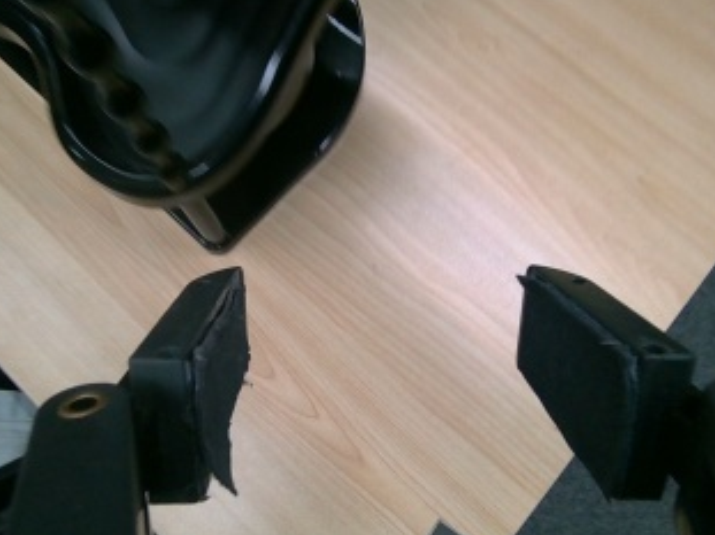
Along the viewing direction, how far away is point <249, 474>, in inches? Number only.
12.3
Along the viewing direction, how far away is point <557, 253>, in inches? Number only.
14.1
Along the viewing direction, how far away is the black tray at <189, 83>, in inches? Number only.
9.6
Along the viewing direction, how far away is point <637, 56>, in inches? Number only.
15.7
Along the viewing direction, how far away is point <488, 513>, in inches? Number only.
12.4
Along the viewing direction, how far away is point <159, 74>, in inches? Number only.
9.7
